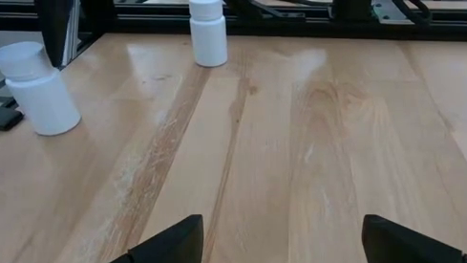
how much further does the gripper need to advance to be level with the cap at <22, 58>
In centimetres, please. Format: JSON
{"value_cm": 15.4}
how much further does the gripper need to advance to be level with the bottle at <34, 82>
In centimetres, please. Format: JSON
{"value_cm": 16.0}
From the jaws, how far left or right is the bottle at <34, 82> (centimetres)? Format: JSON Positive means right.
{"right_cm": -18.6}
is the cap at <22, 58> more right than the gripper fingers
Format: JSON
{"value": false}
